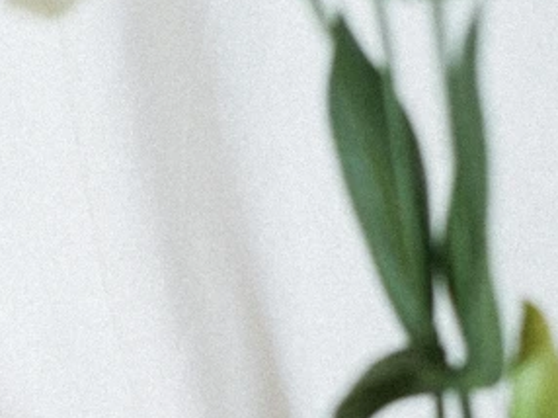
Give me a length estimate for the green leaf at pixel column 471, row 225. Tell me briefly. I'd say 6.8 cm.
I'd like the distance from the camera to the green flower bud at pixel column 539, row 393. Tell me briefly. It's about 53.5 cm away.
